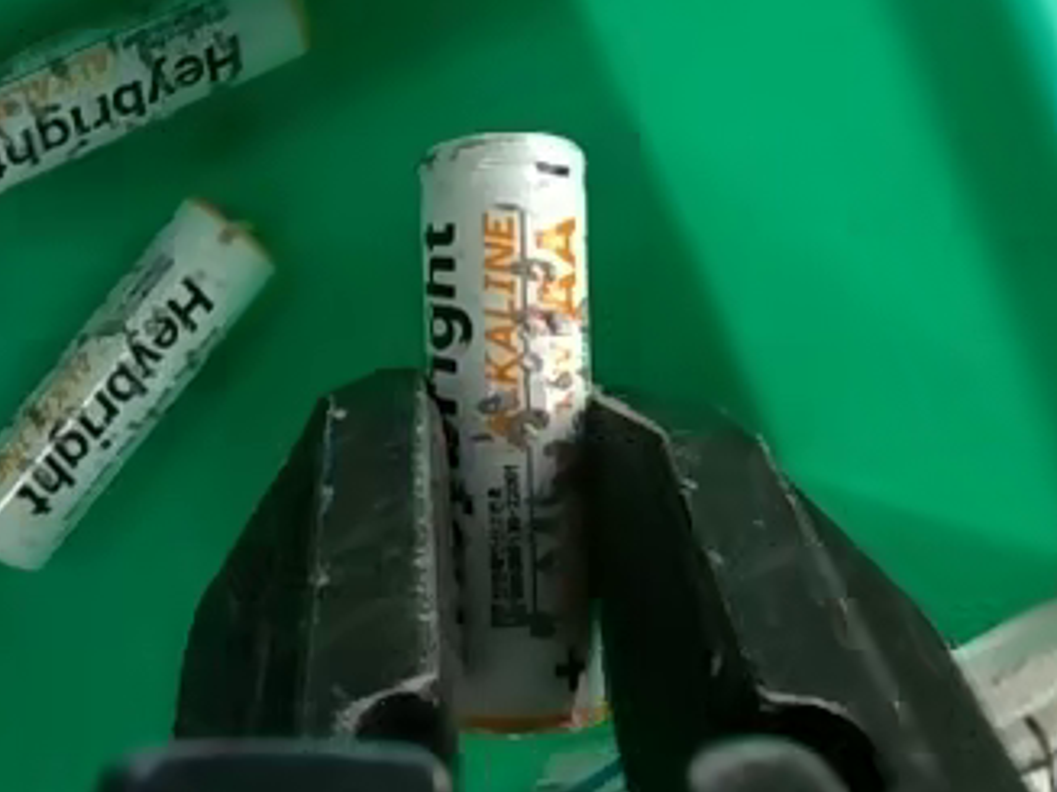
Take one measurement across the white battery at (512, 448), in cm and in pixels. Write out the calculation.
Actual size ≈ 4.8 cm
Opposite edges: (500, 133), (524, 727)
Size in the image = √((524 - 500)² + (727 - 133)²) = 594 px
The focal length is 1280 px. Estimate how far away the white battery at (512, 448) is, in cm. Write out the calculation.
Distance from the camera = focal length × actual size / size in the image = 1280 × 4.8 / 594 = 10.3 cm
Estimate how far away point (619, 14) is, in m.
0.166
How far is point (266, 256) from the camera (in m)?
0.166
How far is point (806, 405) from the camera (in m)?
0.170
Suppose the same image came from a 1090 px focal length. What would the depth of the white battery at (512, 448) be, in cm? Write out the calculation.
Distance from the camera = focal length × actual size / size in the image = 1090 × 4.8 / 594 = 8.8 cm
